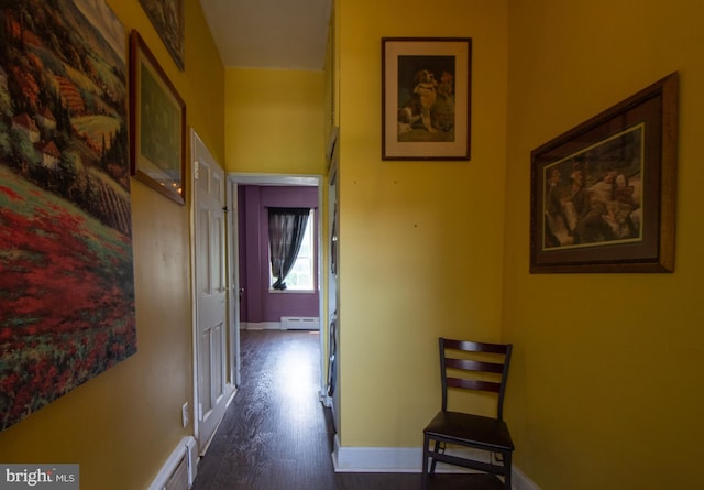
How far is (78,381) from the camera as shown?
0.94 metres

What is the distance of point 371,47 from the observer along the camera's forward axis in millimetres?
2020

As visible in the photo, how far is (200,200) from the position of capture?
7.61 ft

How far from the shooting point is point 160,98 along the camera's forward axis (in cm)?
158

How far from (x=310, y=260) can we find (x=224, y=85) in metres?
3.92

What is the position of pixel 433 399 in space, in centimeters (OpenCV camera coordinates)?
(52, 98, 208)

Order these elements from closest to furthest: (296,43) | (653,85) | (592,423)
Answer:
1. (653,85)
2. (592,423)
3. (296,43)

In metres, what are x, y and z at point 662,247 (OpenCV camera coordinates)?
(0.99, 0.01, 1.04)

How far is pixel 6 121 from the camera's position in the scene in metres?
0.71

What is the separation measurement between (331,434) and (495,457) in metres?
1.17

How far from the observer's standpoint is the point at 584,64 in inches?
54.9

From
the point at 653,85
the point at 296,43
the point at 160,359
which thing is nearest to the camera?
the point at 653,85

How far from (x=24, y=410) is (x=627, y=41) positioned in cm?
213

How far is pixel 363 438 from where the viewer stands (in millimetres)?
2064

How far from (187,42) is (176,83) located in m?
0.41

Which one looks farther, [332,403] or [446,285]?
[332,403]

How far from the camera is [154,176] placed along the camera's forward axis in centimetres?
151

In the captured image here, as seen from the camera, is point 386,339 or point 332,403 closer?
point 386,339

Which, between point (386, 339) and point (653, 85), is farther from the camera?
point (386, 339)

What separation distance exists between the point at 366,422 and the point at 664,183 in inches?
74.4

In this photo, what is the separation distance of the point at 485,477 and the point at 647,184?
6.32 ft

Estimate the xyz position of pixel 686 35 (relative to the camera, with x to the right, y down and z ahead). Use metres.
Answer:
(1.02, -0.64, 1.00)

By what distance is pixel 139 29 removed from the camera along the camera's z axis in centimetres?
140
